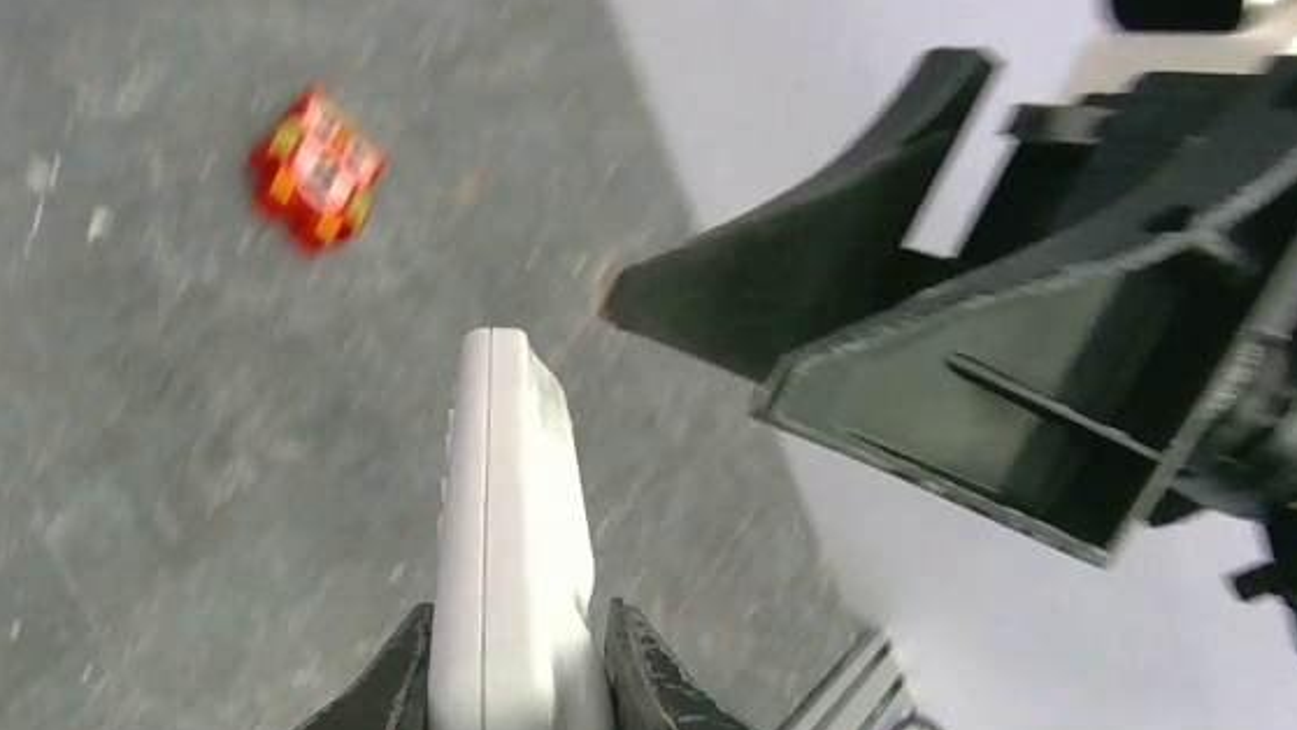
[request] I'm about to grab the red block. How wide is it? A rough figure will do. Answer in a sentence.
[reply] Side to side, the width of the red block is about 5 cm.
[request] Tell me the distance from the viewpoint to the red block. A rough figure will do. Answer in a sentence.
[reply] The red block has a depth from the camera of 44 cm.
